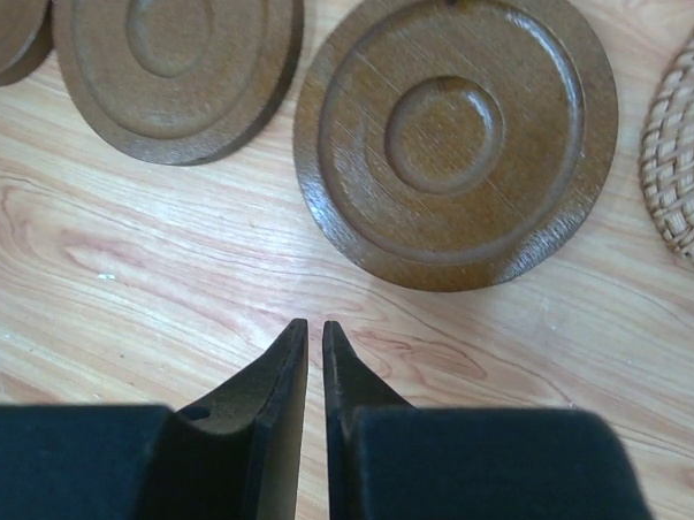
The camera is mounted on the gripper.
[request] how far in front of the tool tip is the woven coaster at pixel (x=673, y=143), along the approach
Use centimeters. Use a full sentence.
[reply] The gripper's remaining advance to be level with the woven coaster at pixel (x=673, y=143) is 4.1 centimeters.
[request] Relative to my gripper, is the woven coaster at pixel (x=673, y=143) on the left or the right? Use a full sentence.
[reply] Relative to the end effector, the woven coaster at pixel (x=673, y=143) falls on the right.
